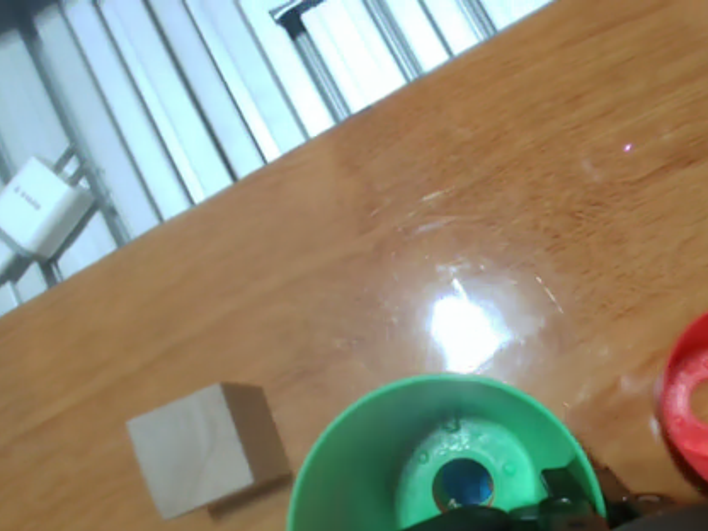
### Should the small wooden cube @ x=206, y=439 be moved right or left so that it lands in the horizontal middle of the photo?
Right.

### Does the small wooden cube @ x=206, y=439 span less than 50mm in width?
No.

